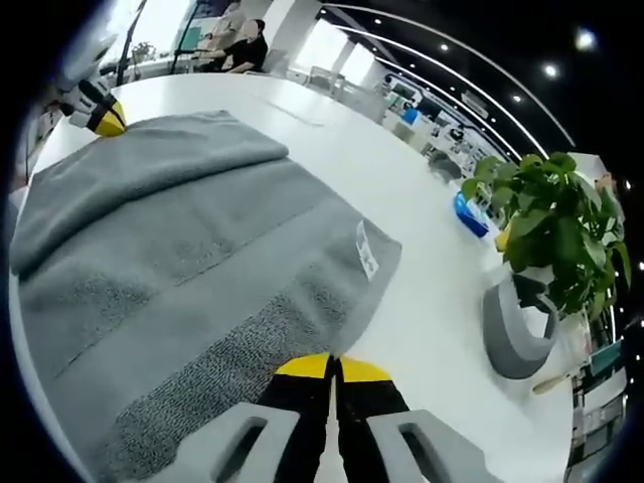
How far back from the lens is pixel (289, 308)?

About 12.5 cm

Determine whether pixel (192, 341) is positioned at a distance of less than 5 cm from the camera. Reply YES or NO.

NO

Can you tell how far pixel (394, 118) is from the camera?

About 244.7 cm

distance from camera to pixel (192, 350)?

About 8.4 cm

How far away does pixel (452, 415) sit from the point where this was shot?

About 11.9 cm

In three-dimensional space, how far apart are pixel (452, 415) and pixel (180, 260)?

About 23.7 cm

